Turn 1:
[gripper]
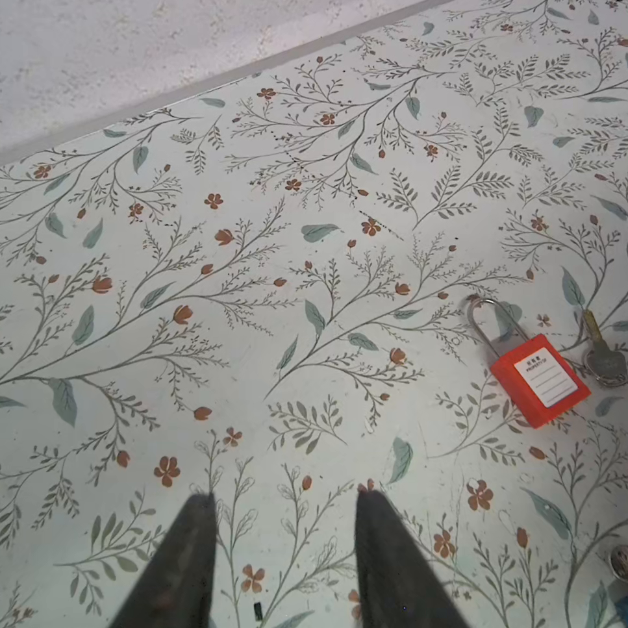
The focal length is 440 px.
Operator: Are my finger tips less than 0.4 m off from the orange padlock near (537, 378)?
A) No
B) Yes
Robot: B)
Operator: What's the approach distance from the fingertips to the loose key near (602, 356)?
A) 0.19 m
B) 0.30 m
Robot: A)
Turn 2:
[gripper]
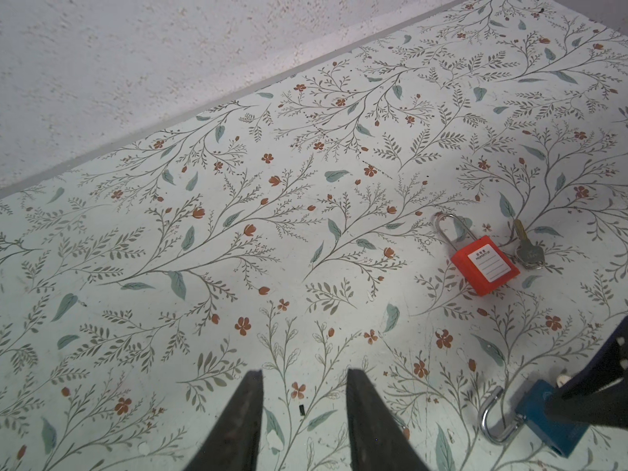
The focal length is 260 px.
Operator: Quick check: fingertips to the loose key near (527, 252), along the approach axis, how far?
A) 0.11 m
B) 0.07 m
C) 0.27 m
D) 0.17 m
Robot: D)
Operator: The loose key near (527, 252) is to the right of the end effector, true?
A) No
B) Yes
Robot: B)
